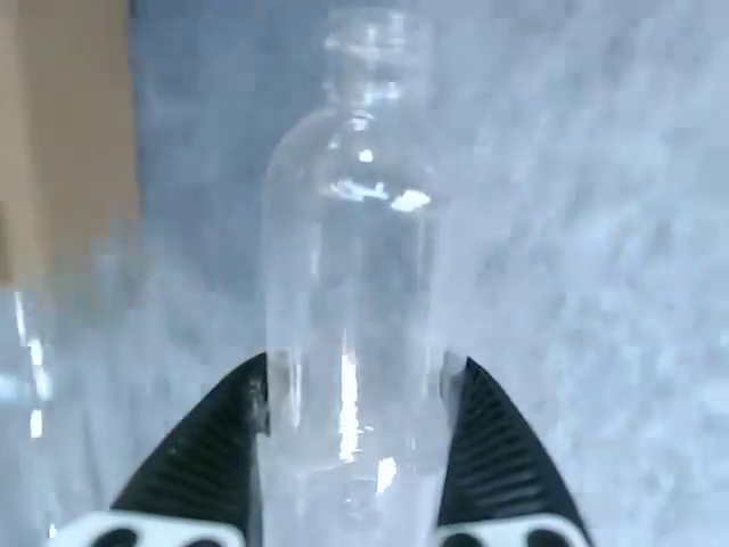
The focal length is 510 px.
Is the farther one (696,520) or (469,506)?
(696,520)

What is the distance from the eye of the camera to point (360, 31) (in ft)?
0.35

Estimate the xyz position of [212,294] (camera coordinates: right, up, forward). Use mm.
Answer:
(-45, -6, 139)

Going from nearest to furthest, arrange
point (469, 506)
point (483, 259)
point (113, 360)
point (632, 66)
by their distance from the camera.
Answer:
point (469, 506)
point (632, 66)
point (483, 259)
point (113, 360)

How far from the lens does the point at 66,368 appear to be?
0.504 ft

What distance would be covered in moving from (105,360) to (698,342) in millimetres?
166

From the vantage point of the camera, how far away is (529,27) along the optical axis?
10.6 centimetres

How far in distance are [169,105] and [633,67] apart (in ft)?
0.33

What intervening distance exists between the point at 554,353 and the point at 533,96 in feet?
0.23

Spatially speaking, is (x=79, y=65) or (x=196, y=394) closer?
(x=79, y=65)

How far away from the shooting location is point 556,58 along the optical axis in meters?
0.11

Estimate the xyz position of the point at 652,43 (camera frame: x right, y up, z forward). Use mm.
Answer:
(57, 48, 107)

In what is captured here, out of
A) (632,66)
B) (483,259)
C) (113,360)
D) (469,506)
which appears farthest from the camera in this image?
(113,360)

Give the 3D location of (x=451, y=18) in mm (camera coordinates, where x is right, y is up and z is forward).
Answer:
(15, 53, 106)

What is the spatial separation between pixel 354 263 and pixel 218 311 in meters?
0.05

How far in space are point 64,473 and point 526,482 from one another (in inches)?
6.35

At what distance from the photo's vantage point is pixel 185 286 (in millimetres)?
138

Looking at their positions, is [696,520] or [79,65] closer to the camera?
[79,65]

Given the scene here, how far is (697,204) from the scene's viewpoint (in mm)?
121

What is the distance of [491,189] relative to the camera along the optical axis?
0.12m

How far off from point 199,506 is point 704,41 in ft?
0.43

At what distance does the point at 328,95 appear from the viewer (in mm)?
114

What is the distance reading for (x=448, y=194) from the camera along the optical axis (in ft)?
0.40
